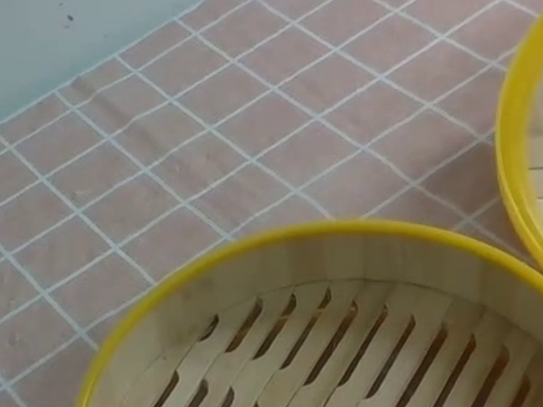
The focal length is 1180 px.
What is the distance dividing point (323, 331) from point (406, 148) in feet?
0.51

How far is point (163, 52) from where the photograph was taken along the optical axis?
0.76m

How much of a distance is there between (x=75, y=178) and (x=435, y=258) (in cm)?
23.8

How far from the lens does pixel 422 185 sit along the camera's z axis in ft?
2.15

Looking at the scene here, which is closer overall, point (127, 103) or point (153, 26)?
point (127, 103)

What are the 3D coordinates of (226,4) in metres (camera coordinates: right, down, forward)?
(-0.030, -0.130, 0.791)

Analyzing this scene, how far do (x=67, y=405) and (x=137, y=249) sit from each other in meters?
0.11

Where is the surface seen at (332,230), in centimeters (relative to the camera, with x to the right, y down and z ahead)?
(2.8, 1.3, 55.4)

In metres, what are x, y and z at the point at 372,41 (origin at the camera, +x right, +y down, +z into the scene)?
(0.059, -0.097, 0.746)

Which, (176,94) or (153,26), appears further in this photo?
(153,26)

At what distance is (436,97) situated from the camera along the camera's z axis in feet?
2.31

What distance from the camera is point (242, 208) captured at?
2.158ft

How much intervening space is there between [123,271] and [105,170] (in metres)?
0.08

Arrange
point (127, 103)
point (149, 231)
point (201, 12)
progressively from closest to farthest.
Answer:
1. point (149, 231)
2. point (127, 103)
3. point (201, 12)

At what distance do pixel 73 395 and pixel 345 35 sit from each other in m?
0.30

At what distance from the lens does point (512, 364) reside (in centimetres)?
53.2

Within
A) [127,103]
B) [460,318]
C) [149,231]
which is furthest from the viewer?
[127,103]

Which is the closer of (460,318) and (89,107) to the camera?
(460,318)

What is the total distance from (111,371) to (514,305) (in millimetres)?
178

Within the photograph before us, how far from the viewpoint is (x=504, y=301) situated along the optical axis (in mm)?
536

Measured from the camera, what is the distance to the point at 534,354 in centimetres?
52.9

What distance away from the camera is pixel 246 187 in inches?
26.33

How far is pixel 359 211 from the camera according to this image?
2.120 ft
